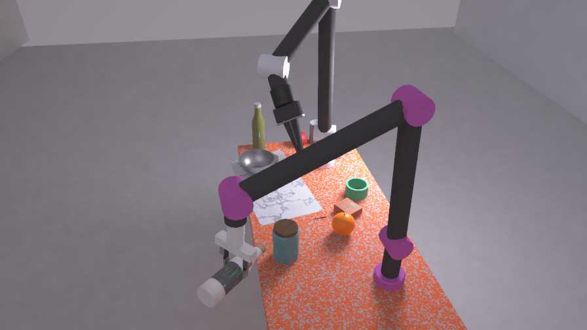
Prompt: The bottle at (258, 128) to the box at (348, 207), how far?
(A) 60 centimeters
(B) 166 centimeters
(C) 118 centimeters
(D) 84 centimeters
Response: (A) 60 centimeters

Prompt: Is the bowl at (256, 160) less than 90 centimeters from the camera?
(A) Yes
(B) No
Response: (B) No

Prompt: From the camera, how far is the box at (348, 207)?
(A) 90 centimeters
(B) 160 centimeters
Response: (B) 160 centimeters

Prompt: the depth at the bottle at (258, 128)?
(A) 194 centimeters
(B) 402 centimeters
Response: (A) 194 centimeters

